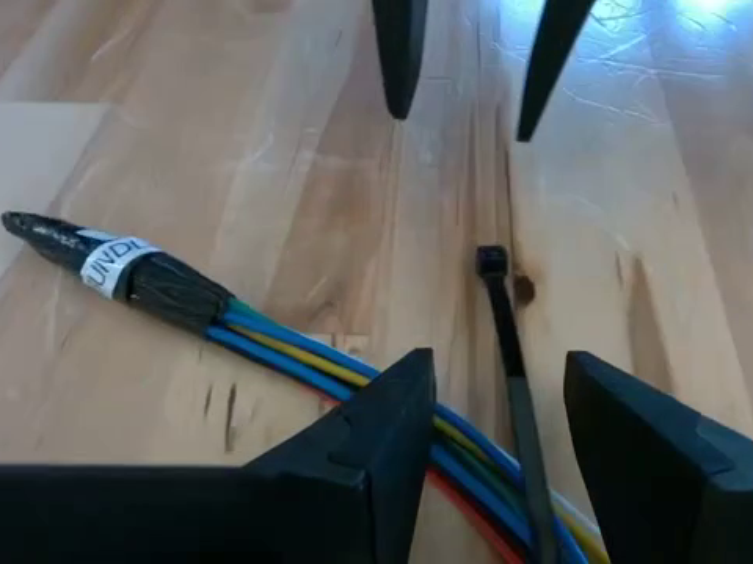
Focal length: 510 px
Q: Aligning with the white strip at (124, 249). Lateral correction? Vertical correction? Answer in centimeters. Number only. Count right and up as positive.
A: [-8.9, 2.3]
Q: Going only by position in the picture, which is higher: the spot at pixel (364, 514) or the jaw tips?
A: the jaw tips
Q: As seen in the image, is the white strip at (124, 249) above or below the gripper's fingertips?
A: above
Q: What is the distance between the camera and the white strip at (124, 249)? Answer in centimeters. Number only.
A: 12.0
